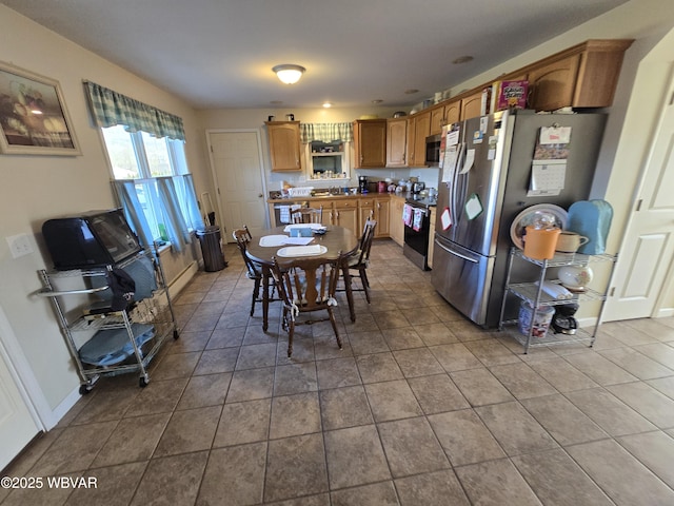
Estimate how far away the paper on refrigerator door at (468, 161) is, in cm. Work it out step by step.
Edges: (472, 148), (464, 174)
Real size ≈ 22.0 cm
Size in pixels = √((472 - 464)² + (174 - 148)²) = 27 px
Focal length ≈ 280 px
Distance = focal length × real size / size in pixels = 280 × 22.0 / 27 = 228.1 cm
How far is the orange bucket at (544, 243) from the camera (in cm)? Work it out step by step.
Edges: (524, 236), (559, 236)
Real size ≈ 24.4 cm
Size in pixels = 559 - 524 = 35 px
Distance = focal length × real size / size in pixels = 280 × 24.4 / 35 = 195.2 cm
